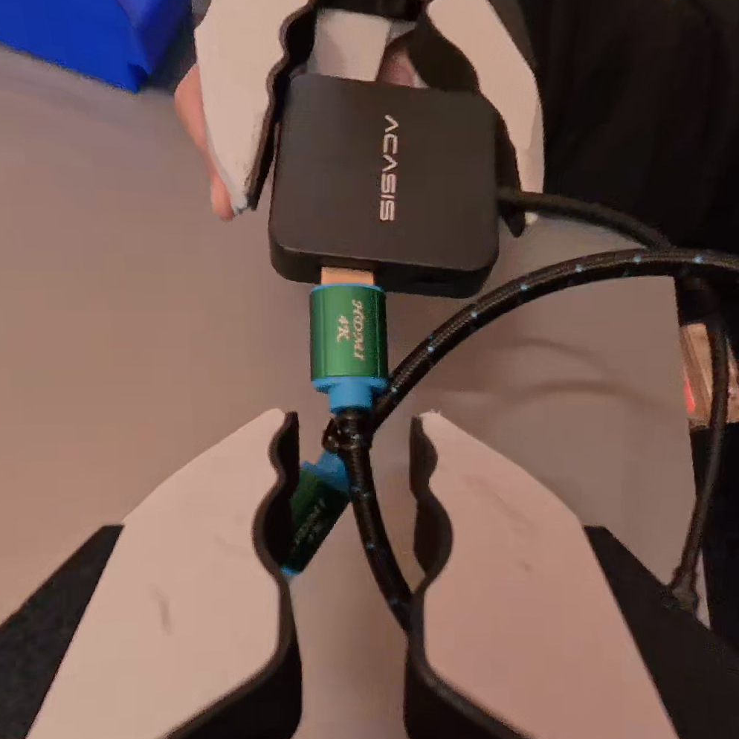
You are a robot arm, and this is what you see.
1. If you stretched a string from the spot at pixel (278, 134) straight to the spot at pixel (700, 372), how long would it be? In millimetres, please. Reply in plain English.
Straight line: 340 millimeters.
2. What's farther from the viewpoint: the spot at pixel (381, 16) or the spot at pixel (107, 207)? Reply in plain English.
The spot at pixel (107, 207) is further.
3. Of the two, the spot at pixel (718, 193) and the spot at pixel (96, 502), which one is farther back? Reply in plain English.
Looks like the spot at pixel (718, 193).
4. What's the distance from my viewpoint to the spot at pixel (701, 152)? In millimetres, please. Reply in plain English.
339 millimeters.
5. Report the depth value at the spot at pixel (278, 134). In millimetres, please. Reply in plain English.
I'd estimate 179 millimeters.
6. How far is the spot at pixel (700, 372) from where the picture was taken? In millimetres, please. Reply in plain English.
Estimated at 405 millimeters.
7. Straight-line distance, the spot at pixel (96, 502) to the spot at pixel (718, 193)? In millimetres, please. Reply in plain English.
roughly 367 millimeters
